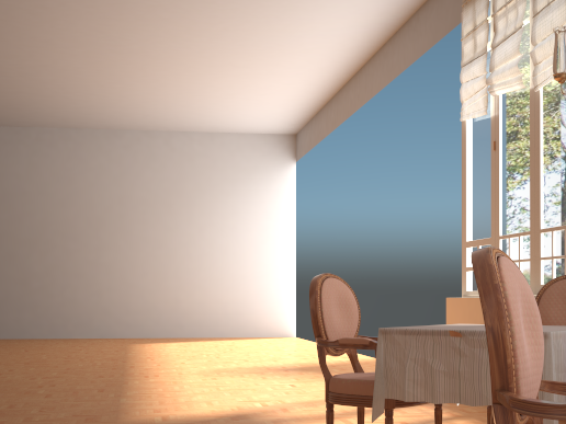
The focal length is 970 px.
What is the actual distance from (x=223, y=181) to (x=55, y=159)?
3.20 meters

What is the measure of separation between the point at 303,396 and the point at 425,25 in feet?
15.6

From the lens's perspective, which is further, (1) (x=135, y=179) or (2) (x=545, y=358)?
(1) (x=135, y=179)

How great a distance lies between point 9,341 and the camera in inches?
682

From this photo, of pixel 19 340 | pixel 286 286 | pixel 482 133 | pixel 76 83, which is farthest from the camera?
pixel 286 286

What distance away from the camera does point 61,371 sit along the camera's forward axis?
1034cm

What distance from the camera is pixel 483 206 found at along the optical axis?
8.49 metres

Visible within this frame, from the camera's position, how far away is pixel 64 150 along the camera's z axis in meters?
18.7

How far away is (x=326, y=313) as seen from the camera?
468 centimetres

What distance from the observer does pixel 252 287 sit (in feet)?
62.2

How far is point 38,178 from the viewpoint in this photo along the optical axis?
18550 millimetres

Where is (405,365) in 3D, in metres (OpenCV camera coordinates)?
(0.52, 0.65, 4.07)

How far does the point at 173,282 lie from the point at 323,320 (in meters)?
14.3

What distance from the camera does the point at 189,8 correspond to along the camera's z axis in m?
11.0

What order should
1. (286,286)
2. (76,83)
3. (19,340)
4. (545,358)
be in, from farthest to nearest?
1. (286,286)
2. (19,340)
3. (76,83)
4. (545,358)

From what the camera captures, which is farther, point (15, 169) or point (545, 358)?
point (15, 169)

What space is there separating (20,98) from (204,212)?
4.48 metres

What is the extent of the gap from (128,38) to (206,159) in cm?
688

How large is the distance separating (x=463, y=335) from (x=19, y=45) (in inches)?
391

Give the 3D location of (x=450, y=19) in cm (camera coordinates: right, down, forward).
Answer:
(167, -191, 983)

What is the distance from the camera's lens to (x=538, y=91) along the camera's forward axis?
737 centimetres

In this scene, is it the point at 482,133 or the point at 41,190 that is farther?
the point at 41,190

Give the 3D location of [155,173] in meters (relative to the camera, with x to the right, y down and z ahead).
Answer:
(-2.46, -0.73, 18.87)
